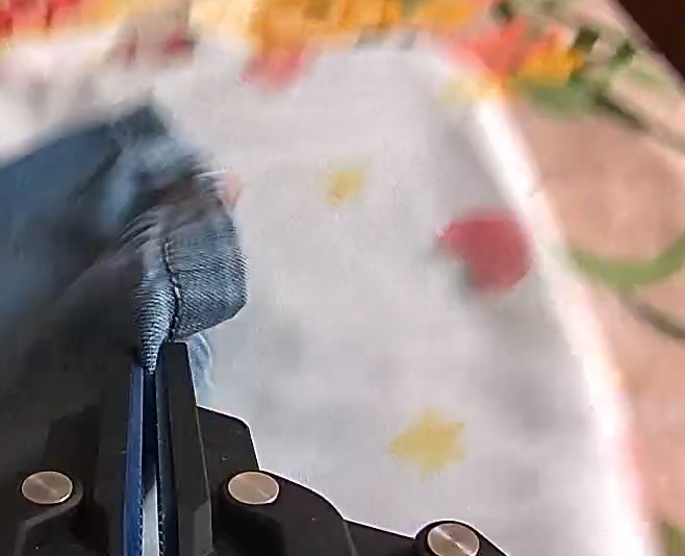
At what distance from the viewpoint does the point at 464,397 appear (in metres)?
0.20

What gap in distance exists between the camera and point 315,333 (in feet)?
0.72

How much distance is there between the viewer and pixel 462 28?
34.39 inches

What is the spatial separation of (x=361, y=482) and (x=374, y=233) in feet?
0.32

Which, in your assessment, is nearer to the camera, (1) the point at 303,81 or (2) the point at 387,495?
(2) the point at 387,495

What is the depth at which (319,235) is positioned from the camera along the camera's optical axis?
24.8 centimetres

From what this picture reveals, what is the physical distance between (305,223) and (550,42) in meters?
0.73

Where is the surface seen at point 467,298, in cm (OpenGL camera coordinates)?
(4.3, -0.7, -22.7)

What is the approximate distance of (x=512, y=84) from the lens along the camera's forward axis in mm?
782

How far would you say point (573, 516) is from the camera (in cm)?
17.6

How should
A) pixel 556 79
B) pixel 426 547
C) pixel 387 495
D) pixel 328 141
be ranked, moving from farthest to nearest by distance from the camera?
pixel 556 79, pixel 328 141, pixel 387 495, pixel 426 547

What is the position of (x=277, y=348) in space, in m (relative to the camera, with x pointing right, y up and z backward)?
(-0.020, -0.023, -0.216)

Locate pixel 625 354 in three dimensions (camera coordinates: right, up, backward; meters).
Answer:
(0.248, -0.069, -0.540)

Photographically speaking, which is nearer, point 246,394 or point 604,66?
point 246,394

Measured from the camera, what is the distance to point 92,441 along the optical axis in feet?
0.30

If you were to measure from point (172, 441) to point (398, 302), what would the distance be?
13.9 cm

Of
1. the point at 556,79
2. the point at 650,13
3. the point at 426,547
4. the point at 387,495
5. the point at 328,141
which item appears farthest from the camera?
the point at 650,13

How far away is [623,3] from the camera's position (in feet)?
5.10

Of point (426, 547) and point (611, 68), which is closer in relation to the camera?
point (426, 547)

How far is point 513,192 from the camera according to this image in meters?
0.26

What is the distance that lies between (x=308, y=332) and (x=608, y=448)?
106 millimetres

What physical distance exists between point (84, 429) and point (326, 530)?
4.1cm

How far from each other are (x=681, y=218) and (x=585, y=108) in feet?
0.63
